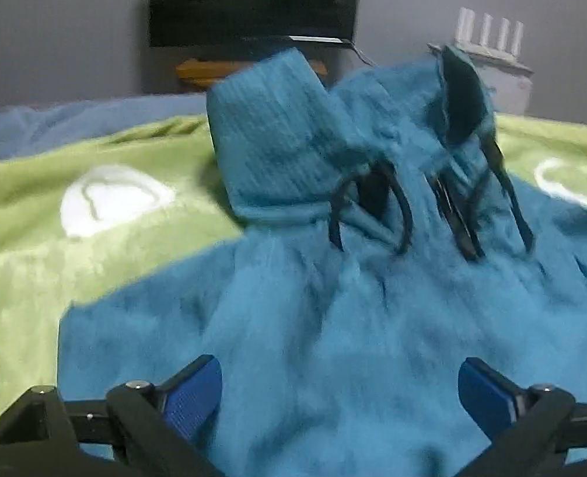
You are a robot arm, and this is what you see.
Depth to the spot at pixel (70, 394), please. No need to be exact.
Maybe 19 cm.
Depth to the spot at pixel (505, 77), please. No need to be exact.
Maybe 161 cm.
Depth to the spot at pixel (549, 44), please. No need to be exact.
Maybe 167 cm.
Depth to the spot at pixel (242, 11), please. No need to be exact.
Maybe 151 cm.
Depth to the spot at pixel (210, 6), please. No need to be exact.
Maybe 149 cm.
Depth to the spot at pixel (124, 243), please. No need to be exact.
Maybe 30 cm.
